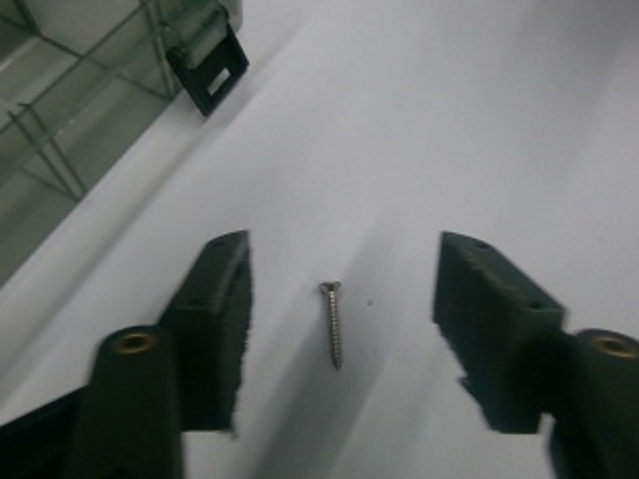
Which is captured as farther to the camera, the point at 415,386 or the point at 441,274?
the point at 415,386

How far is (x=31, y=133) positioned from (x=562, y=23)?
0.22 meters

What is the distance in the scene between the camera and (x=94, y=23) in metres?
0.14

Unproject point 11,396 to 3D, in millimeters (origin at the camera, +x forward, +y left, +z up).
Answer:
(115, 82, -42)

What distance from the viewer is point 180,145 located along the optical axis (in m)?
0.15

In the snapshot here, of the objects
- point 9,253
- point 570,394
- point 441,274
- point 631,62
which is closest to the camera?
point 570,394

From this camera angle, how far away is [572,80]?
18.9 centimetres

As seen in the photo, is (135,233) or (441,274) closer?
(441,274)

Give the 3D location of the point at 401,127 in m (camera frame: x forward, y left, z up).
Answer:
(0.168, -0.031, 0.042)

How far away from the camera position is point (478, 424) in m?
0.13

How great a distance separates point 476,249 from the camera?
0.296ft

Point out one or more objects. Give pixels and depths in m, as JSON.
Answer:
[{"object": "screw", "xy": [333, 323], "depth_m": 0.131}]

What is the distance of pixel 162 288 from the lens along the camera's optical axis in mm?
132

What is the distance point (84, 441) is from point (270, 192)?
10.9cm

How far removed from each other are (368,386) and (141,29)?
0.394ft

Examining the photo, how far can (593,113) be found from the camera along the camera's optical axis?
182 millimetres

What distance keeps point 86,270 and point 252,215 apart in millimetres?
53

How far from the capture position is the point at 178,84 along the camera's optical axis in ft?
0.52
